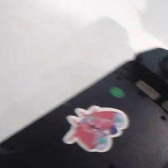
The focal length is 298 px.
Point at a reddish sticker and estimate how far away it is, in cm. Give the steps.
Location: (96, 128)
Endpoints: (70, 125), (122, 133)
Apparent size = sqrt((122 - 70)**2 + (133 - 125)**2) = 53 px
Physical size ~ 3.7 cm
Distance from the camera = focal length * physical size / apparent size = 298 * 3.7 / 53 = 20.8 cm
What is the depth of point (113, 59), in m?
0.29
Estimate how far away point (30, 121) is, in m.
0.22
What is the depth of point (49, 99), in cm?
23.6
